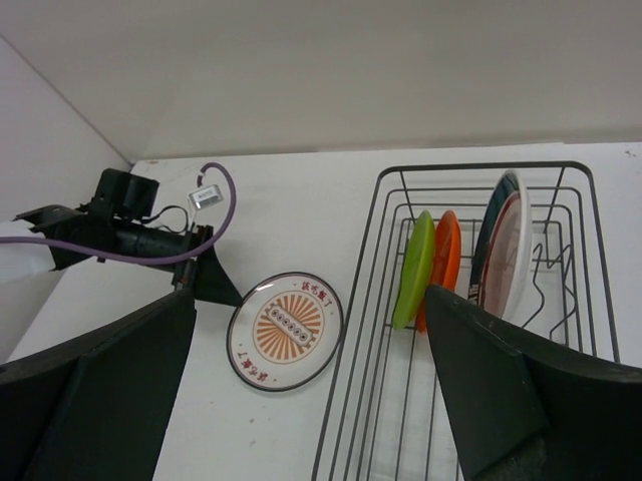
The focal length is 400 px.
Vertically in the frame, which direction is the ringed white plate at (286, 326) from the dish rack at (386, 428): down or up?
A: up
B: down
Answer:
A
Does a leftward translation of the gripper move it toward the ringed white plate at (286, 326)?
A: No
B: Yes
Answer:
B
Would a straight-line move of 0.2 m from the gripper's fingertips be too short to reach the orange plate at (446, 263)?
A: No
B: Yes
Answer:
B
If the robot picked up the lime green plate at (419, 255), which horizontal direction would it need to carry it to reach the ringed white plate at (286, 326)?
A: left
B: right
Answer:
A
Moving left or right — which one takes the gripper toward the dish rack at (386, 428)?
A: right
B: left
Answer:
A
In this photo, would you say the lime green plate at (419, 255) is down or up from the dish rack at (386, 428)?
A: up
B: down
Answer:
A
